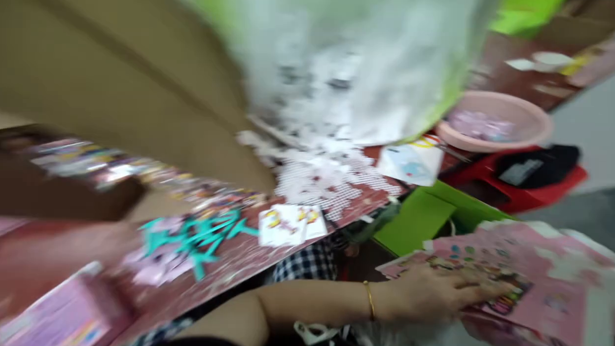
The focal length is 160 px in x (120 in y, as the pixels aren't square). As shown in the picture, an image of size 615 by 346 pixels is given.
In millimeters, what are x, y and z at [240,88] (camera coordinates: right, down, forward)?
(-152, -272, 447)

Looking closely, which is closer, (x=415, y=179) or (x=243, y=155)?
(x=415, y=179)

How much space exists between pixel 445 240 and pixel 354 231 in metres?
0.305

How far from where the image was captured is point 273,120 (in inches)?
19.07

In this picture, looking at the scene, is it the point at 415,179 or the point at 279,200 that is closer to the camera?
the point at 415,179

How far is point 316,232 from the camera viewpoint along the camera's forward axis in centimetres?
36.0

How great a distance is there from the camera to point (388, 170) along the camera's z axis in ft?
1.230

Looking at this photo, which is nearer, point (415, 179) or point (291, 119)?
point (415, 179)

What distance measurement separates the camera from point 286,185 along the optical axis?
42.6cm

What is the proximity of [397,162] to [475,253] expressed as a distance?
313 millimetres

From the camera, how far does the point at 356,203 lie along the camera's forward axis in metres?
0.376

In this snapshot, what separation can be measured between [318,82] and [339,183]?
1.009 ft

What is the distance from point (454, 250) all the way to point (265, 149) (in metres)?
0.557

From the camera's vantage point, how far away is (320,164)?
42.0 cm

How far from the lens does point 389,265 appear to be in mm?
296

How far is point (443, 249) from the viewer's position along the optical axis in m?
0.296

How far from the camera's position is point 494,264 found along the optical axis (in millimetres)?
191

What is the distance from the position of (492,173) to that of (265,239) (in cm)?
79.0

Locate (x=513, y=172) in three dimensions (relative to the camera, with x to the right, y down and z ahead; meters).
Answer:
(0.647, -0.002, 0.333)

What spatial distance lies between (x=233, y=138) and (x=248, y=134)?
0.034 m

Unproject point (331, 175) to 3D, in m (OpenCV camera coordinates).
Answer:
(0.062, 0.009, 0.408)
